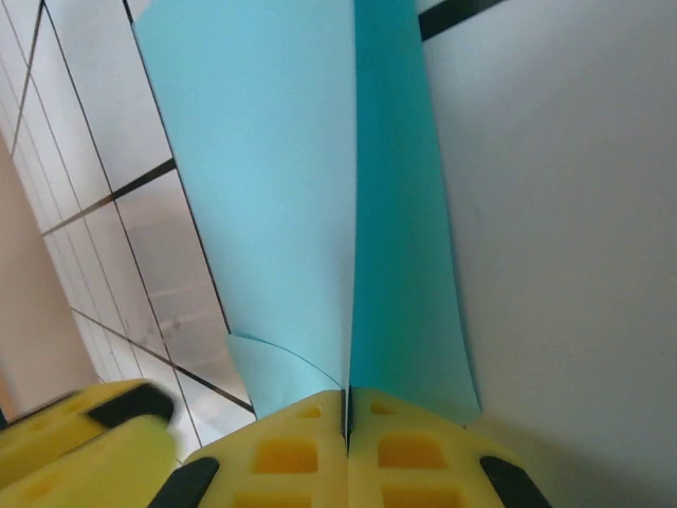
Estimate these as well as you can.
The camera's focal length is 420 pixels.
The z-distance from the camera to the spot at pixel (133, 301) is 10.4 in.
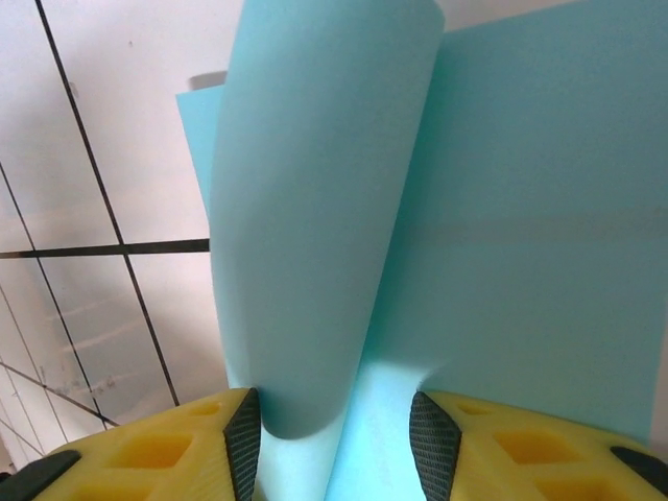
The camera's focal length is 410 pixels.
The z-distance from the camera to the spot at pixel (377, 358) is 3.7 in.
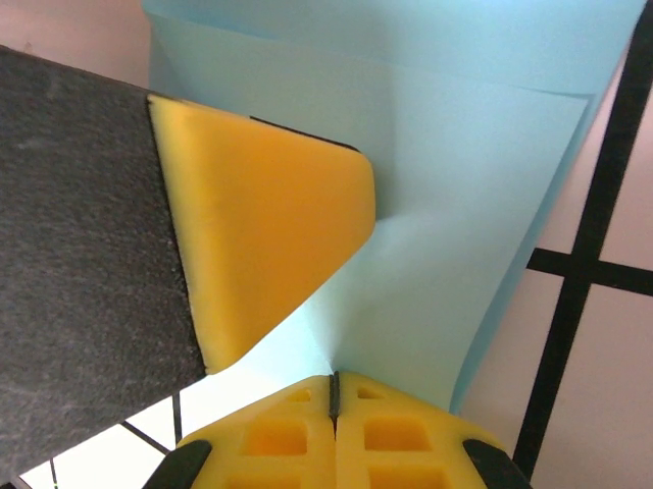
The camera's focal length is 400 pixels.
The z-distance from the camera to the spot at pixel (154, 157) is 1.7 in.
